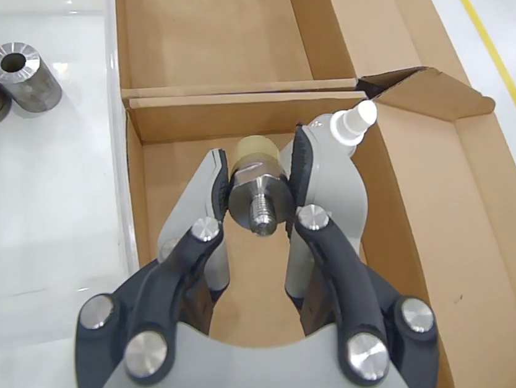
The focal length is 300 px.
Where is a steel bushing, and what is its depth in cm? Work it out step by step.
Pixel: (24, 77)
Edges: (8, 93), (42, 60)
Span in pixels = √((42 - 8)² + (93 - 60)²) = 47 px
Actual span ≈ 3.8 cm
Depth = focal length · actual span / span in pixels = 300 · 3.8 / 47 = 24.3 cm
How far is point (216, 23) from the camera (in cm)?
34.6
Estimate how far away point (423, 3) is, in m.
0.480
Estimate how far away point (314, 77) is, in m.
0.355
